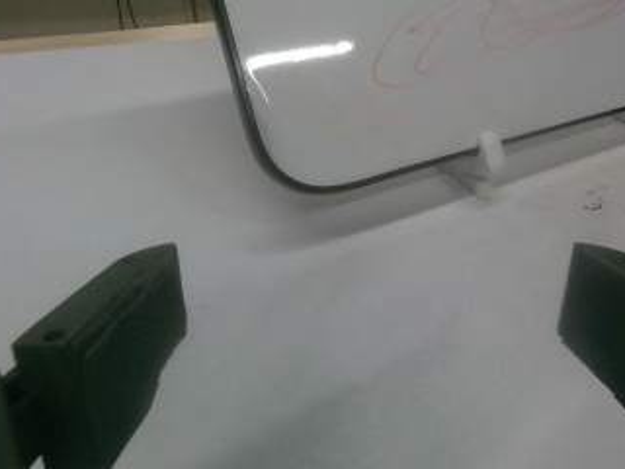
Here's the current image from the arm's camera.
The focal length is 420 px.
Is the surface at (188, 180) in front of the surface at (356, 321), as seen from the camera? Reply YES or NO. NO
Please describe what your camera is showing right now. A glossy white board with rounded corners and a dark edge, marked with faint scribbles, is held by a small white clip above a plain white surface, with two dark gripper fingers at the sides.
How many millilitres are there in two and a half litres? There are 2,500 millilitres in two and a half litres.
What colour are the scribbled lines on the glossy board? The scribbled lines are a faint red.
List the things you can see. Whiteboard, white clip, white surface, gripper fingers
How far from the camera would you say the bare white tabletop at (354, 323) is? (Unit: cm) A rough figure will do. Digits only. 17
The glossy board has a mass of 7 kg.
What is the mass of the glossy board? 7 kg
